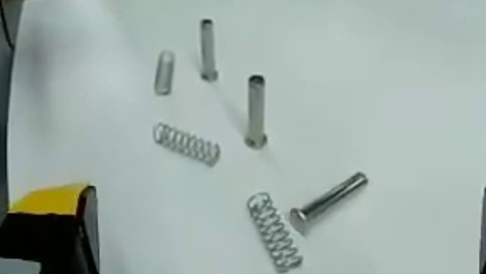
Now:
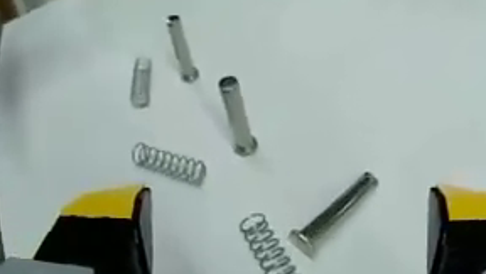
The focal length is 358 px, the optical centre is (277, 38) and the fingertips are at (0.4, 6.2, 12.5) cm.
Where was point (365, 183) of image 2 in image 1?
[357, 180]
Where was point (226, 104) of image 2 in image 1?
[251, 99]
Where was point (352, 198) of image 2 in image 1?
[345, 190]
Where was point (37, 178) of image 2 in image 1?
[55, 140]
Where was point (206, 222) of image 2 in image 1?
[217, 196]
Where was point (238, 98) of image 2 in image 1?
[262, 96]
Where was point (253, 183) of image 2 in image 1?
[261, 170]
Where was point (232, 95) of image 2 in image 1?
[258, 92]
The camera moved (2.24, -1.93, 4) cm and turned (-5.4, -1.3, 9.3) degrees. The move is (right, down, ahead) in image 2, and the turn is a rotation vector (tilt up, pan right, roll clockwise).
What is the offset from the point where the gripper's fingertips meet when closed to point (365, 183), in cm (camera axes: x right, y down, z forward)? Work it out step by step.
In image 1: (357, 180)
Lens distortion: large, but it mostly cancels out here
Without the rotation = (357, 180) rotated by (5.4, 1.3, -9.3) degrees = (382, 128)
Shift in y = 128 − 183 = -55 px
Pixels from centre = 128 − 38 = 90 px
Depth = (focal length × move down − pixels from centre × move ahead) / shift = (358 × (-1.93) − 90 × 4) / (-55) = (-690.94 − 360) / (-55) = -1050.94 / (-55) = 19.1 cm
Right of the camera ≈ 5.1 cm
Down from the camera ≈ 8.4 cm
From the fingertips = (right, down, depth) − fingertips = (5.1, 8.4, 19.1) − (0.4, 6.2, 12.5) = (4.7, 2.2, 6.6) cm
Is that point where the fingertips would close? no
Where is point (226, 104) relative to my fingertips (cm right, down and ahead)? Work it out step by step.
In image 1: (251, 99)
Lens distortion: small
Without the rotation = (251, 99) rotated by (5.4, 1.3, -9.3) degrees = (267, 68)
Shift in x = 267 − 226 = 41 px
Pixels from centre = 267 − 277 = -10 px
Depth = (focal length × move right − pixels from centre × move ahead) / shift = (358 × 2.24 − (-10) × 4) / 41 = (801.92 − (-40)) / 41 = 841.92 / 41 = 20.5 cm
Right of the camera = (x − centre x) × depth / focal length = (226 − 277) × 20.5 / 358 = -2.9 cm
Down from the camera = (y − centre y) × depth / focal length = (104 − 38) × 20.5 / 358 = 3.8 cm
From the fingertips = (right, down, depth) − fingertips = (-2.9, 3.8, 20.5) − (0.4, 6.2, 12.5) = (-3.3, -2.4, 8.0) cm
Is that point where the fingertips would close? no
